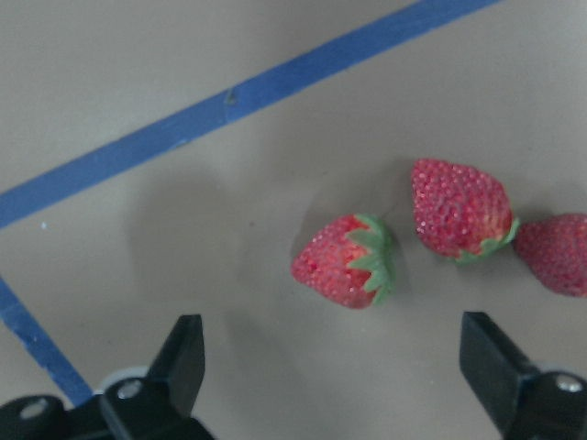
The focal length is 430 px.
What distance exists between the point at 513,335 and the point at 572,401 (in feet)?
0.35

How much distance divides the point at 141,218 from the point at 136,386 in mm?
62

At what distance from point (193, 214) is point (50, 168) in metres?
0.05

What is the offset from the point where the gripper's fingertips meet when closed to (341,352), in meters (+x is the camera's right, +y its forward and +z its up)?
(0.006, 0.020, -0.017)

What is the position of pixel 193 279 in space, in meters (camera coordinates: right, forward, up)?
(-0.039, 0.156, -0.022)

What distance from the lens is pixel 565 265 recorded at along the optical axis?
156 millimetres

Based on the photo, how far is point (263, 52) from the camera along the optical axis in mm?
133

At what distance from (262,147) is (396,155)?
1.88 inches

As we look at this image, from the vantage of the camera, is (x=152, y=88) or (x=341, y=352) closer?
(x=152, y=88)

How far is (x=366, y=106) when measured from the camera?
14.4 cm

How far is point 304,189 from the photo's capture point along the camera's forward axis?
0.15 meters

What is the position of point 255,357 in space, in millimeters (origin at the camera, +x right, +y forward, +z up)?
(-18, 173, -56)

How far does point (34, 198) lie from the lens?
137 mm

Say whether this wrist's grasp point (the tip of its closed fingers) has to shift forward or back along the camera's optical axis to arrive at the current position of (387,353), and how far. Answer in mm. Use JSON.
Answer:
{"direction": "forward", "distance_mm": 24}

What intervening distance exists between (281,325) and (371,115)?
0.09 metres

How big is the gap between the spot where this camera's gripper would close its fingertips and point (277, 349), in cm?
2.9

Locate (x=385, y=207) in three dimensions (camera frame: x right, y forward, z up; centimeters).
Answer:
(3.1, 15.9, 0.4)

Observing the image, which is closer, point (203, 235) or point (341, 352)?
point (203, 235)

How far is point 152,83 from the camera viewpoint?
0.13 meters

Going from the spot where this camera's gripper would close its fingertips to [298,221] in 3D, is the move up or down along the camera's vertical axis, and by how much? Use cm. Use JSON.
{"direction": "up", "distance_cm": 3.8}

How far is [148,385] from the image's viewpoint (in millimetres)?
101

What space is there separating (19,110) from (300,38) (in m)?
0.09

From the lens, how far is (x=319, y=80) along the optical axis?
13.9 cm

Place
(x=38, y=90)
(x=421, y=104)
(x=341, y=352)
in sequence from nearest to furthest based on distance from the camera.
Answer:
(x=38, y=90), (x=421, y=104), (x=341, y=352)

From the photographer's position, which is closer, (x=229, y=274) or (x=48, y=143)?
(x=48, y=143)

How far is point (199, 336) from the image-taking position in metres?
0.14

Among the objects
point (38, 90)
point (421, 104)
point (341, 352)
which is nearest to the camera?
point (38, 90)
